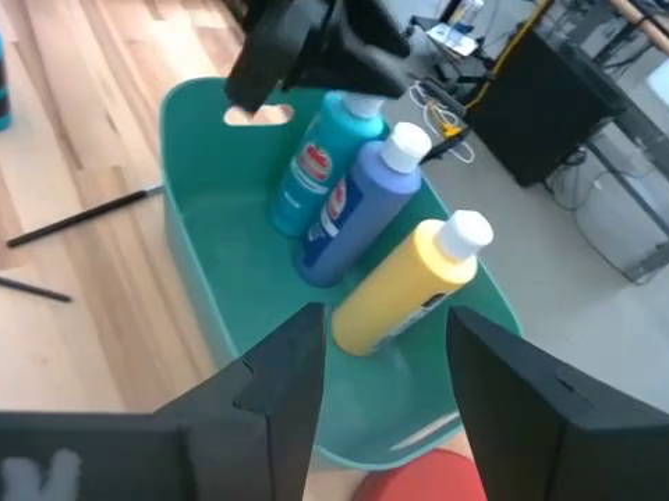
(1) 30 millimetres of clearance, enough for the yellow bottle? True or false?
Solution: False.
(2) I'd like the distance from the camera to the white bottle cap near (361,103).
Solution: Approx. 316 millimetres.
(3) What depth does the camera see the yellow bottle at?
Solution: Approx. 281 millimetres.
